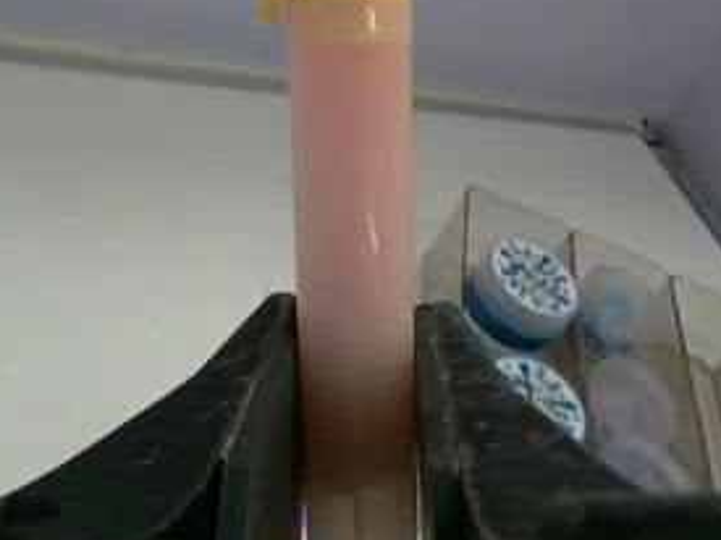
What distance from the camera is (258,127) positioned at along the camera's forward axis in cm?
71.1

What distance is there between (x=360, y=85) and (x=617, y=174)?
810mm

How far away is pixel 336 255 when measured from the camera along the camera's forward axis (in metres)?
0.115

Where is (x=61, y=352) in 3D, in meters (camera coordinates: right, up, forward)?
(-0.147, -0.040, 0.518)

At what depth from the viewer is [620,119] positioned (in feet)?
3.143

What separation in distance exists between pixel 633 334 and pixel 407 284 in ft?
1.822

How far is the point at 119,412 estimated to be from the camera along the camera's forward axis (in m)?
0.508

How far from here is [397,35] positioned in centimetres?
10.9

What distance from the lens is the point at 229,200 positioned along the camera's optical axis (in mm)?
648

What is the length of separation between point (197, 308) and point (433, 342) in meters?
0.464

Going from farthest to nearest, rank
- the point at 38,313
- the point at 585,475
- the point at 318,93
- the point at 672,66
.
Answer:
the point at 672,66
the point at 38,313
the point at 318,93
the point at 585,475

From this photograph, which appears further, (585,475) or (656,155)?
(656,155)

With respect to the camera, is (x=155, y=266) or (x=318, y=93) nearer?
(x=318, y=93)

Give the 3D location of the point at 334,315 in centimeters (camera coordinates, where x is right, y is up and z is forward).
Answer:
(-0.3, -0.5, 11.8)

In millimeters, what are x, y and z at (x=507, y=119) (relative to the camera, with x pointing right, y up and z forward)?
(126, 129, 867)

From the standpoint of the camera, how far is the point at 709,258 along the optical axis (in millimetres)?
857

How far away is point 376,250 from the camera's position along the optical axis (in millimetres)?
116

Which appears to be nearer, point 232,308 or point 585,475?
point 585,475

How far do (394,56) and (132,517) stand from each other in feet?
0.186

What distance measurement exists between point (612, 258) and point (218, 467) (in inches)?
24.48

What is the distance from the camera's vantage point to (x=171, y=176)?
640 mm

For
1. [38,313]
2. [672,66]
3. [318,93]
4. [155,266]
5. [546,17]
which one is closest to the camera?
[318,93]

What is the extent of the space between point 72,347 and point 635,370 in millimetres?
320
